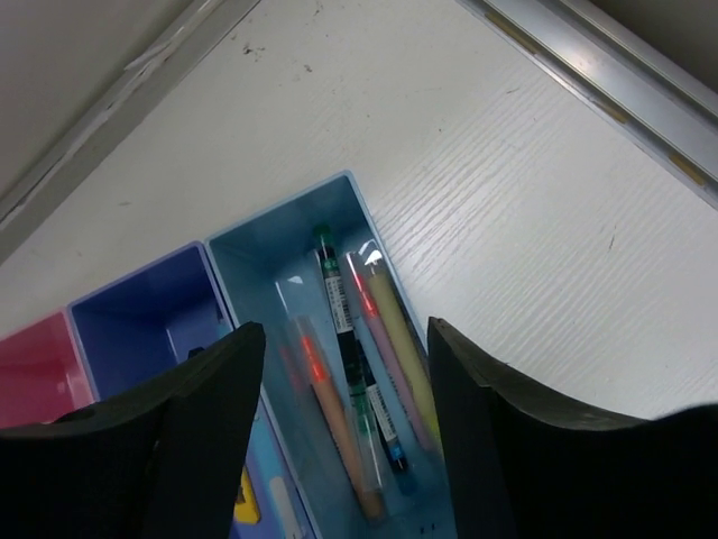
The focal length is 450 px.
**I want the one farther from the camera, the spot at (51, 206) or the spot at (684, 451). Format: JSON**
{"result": "spot at (51, 206)"}

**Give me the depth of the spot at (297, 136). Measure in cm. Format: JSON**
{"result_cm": 27.7}

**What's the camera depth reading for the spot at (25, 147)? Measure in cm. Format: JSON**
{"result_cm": 30.5}

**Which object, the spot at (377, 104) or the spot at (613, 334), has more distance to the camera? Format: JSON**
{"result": "spot at (377, 104)"}

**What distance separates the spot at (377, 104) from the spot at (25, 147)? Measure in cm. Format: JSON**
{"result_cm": 24.7}

